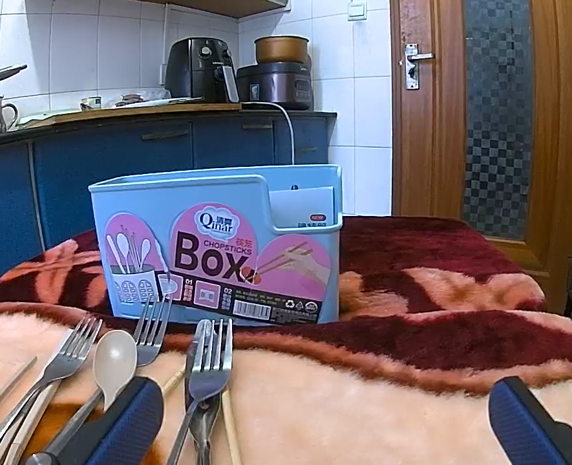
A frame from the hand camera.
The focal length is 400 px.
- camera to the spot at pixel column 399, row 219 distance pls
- 549 mm
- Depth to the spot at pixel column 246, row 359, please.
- 230 mm
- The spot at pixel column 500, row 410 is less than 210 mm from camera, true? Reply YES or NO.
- YES
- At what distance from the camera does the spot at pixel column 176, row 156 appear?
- 1019 mm
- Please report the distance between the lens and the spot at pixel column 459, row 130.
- 1308 mm
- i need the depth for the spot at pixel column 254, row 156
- 1289 mm
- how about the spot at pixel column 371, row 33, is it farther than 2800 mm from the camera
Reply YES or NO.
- NO
